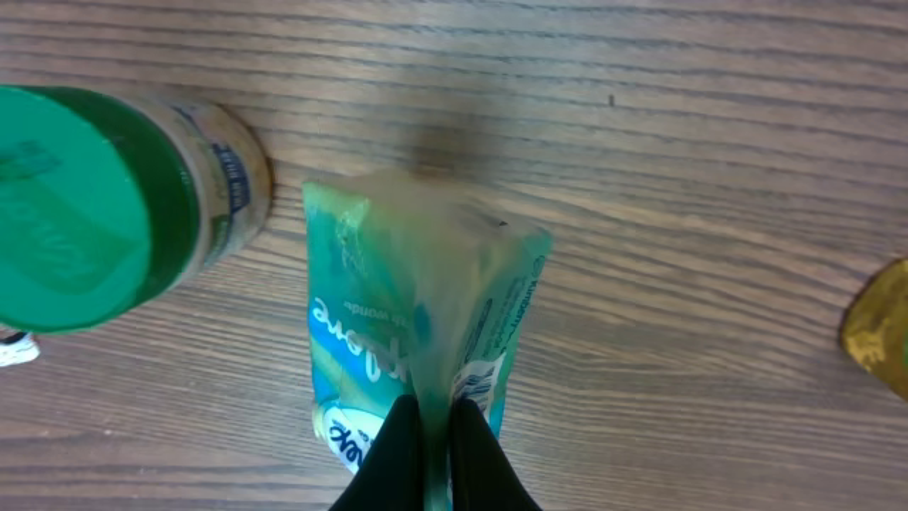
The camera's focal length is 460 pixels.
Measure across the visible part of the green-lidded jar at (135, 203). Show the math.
Physical span: about 6.2 cm
Edge pixels: (135, 95), (135, 305)
Apparent span = 305 - 95 = 210 px
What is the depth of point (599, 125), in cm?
19.0
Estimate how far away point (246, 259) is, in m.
0.208
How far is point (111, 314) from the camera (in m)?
0.125
